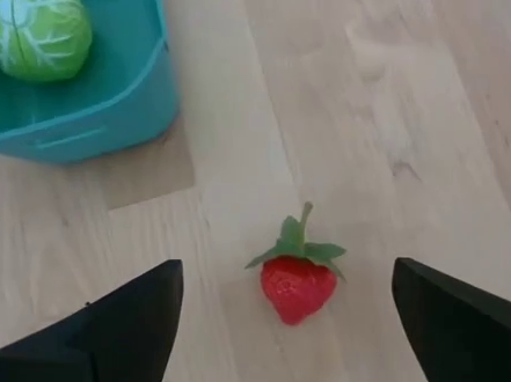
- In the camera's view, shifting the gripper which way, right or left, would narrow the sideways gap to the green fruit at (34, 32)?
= left
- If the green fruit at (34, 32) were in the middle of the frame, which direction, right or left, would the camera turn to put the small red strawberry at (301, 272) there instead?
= right
